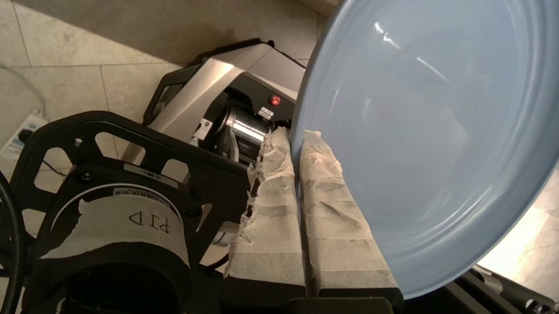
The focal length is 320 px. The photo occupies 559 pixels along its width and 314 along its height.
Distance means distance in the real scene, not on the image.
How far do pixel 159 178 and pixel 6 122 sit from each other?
3.327ft

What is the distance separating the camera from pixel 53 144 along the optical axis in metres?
0.207

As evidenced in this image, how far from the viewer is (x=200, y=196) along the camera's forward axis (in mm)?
250

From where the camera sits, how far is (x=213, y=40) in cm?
101.7

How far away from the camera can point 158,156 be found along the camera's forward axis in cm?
23.2

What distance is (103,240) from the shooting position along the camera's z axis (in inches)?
6.57

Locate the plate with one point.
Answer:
(433, 127)

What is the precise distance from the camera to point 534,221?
2.115 m

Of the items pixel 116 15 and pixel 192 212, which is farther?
pixel 116 15

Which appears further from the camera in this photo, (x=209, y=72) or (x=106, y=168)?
(x=209, y=72)

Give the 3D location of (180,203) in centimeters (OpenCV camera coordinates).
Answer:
(-7.3, 3.4, 23.0)

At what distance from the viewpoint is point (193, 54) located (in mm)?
1015

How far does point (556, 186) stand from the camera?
2.035 metres

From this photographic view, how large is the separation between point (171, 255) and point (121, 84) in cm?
95.2

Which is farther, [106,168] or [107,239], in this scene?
[106,168]

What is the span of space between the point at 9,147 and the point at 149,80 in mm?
465

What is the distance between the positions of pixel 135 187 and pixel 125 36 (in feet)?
2.934

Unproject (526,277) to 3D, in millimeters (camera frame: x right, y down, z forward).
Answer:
(1816, 893, 2373)
